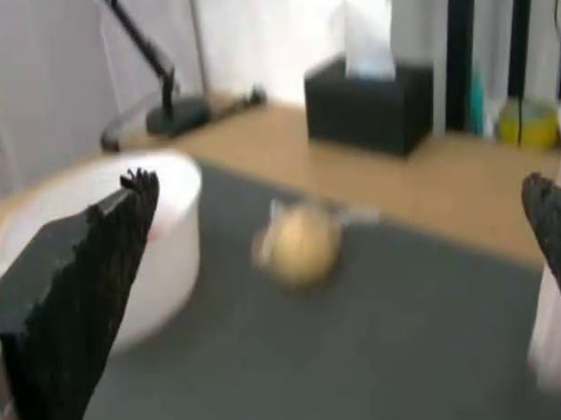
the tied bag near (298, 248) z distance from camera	524 millimetres
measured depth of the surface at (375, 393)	416 millimetres
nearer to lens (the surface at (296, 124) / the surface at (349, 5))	the surface at (349, 5)
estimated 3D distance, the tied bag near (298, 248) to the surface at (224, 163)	356 millimetres
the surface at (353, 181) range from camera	716 millimetres
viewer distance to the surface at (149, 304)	491 millimetres
